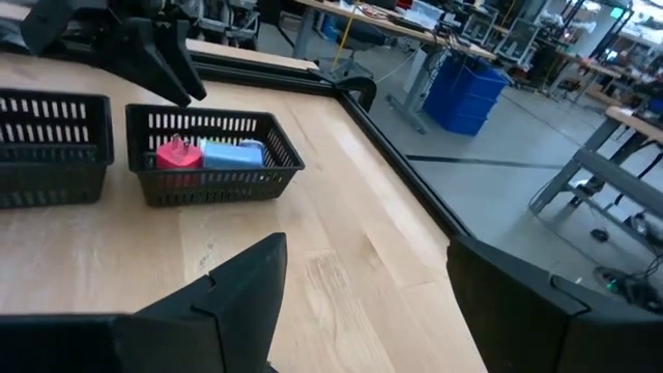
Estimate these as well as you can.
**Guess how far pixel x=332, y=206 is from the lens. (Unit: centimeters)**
38.3 cm.

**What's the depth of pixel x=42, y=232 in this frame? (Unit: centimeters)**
24.8 cm.

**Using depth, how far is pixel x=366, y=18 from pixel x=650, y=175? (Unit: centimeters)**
265.4 cm.

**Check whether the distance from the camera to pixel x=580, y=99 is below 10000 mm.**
Yes.

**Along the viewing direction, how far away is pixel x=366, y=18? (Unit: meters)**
2.067 m.

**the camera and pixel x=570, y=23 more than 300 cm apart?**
Yes.

